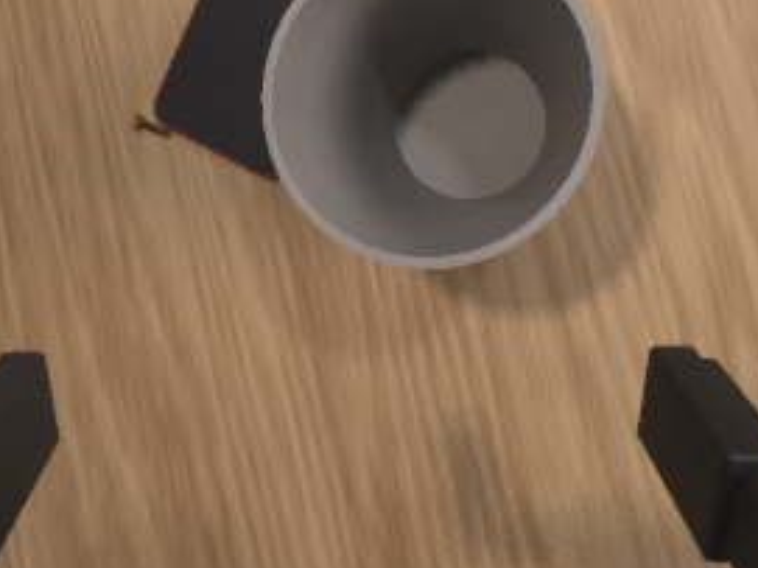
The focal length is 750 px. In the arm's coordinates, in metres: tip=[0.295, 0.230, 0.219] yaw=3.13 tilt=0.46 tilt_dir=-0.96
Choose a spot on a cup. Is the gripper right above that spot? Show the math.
Cup: pixel (434, 96)
Where the gripper would land: (485, 261)
Gap right in the image ≈ -0.019 m
Gap up in the image ≈ 0.065 m
Image right, in the arm's axes = (cos(yaw), sin(yaw)) = (cos(3.13), sin(3.13)) = (-1.000, 0.012)
Image up, in the arm's axes = (-sin(yaw), cos(yaw)) = (-0.012, -1.000)
Move = gap right × image right + gap up × image up = -0.019 × (-1.000, 0.012) + 0.065 × (-0.012, -1.000) = (0.018, -0.065) m
Target = tip + move = (0.295, 0.230) + (0.018, -0.065) = (0.313, 0.165) m
Distance to move = √(0.018² + (-0.065)²) = 0.067 m
Lined up (within 0.02 m)? 0.067 ≥ 0.02, so no
